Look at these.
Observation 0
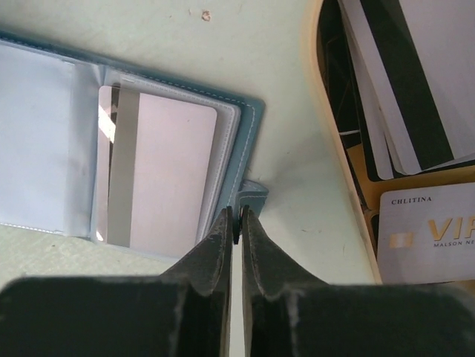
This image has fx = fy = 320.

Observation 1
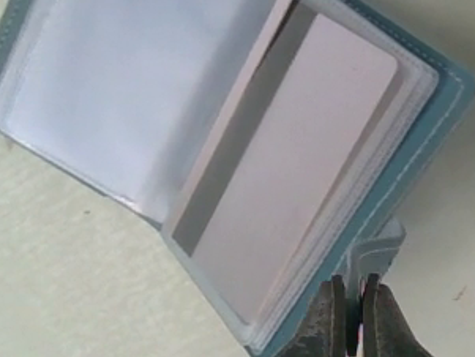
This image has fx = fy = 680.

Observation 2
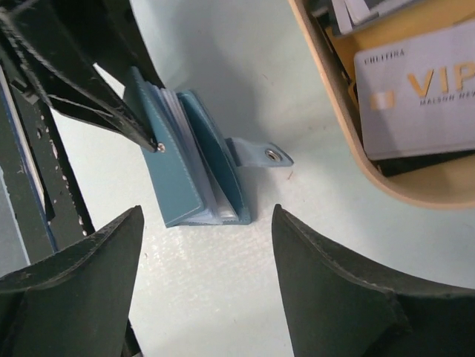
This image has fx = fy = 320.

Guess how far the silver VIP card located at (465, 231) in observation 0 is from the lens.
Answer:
Somewhere near 15.0 centimetres.
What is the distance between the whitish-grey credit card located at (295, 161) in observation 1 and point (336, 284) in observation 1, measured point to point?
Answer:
approx 6.2 centimetres
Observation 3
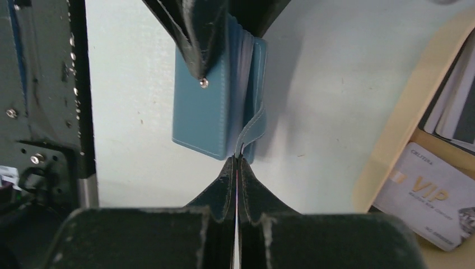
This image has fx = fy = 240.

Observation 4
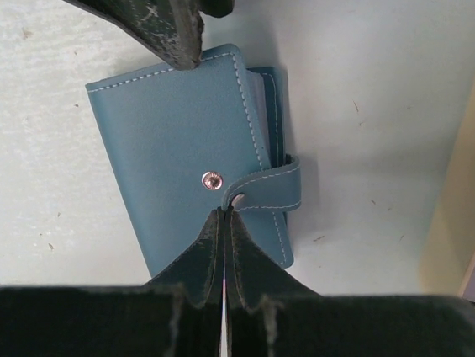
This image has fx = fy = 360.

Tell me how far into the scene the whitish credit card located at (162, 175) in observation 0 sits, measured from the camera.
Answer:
I'd estimate 15.8 centimetres.
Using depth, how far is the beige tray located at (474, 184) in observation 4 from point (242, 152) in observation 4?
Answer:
It's about 8.9 centimetres.
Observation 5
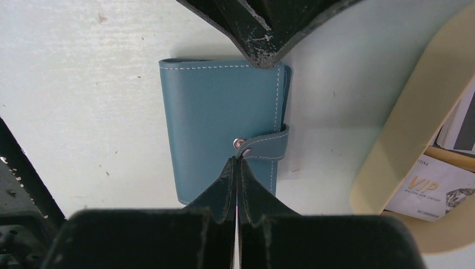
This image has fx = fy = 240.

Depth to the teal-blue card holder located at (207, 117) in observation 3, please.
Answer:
Around 15.6 centimetres.
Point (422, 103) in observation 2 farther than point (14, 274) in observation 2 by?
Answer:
I'd say 8.9 centimetres.
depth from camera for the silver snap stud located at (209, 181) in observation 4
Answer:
About 15.7 centimetres.
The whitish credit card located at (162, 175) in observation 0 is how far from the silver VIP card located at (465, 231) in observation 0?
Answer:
Approximately 14.9 centimetres.
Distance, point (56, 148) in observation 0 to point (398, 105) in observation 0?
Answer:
The distance is about 15.6 centimetres.
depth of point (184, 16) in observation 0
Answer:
Its depth is about 14.0 centimetres.
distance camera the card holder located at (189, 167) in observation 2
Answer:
Around 20.3 centimetres.
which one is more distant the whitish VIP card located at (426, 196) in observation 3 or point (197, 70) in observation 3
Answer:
The whitish VIP card located at (426, 196) in observation 3 is further.
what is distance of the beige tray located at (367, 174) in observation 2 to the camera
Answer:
It's about 15.4 centimetres away.
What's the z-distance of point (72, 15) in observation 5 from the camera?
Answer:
Depth: 13.1 centimetres.
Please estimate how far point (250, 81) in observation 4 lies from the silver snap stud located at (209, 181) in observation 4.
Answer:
I'd say 4.6 centimetres.
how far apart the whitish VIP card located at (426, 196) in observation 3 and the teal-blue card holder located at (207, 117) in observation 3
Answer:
Approximately 17.2 centimetres.
